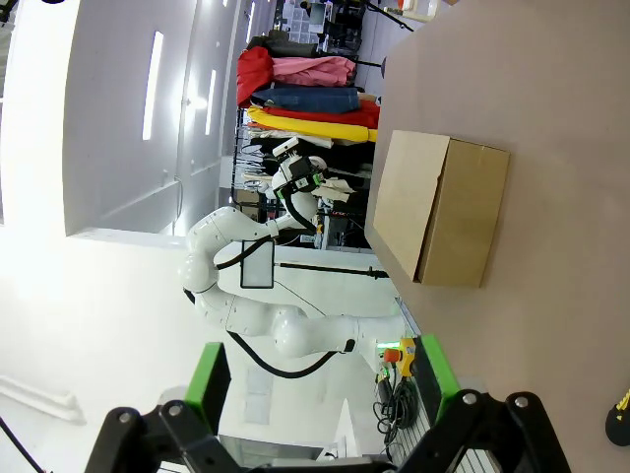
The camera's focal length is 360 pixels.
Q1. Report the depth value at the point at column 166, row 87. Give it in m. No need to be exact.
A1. Approximately 3.37 meters.

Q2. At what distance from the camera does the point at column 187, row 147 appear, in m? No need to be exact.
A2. Approximately 4.47 meters.

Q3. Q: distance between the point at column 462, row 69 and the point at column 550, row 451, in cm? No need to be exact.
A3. Approximately 57 centimeters.

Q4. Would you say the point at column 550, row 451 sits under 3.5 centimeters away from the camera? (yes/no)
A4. No.

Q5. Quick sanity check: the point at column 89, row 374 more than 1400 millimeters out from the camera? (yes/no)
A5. Yes.

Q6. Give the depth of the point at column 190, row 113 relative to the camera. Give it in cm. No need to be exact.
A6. Approximately 433 centimeters.

